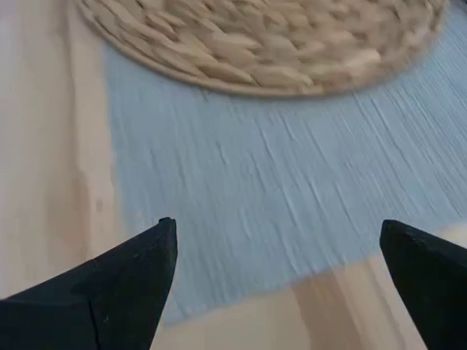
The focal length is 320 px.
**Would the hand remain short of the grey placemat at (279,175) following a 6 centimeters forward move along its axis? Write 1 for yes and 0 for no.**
1

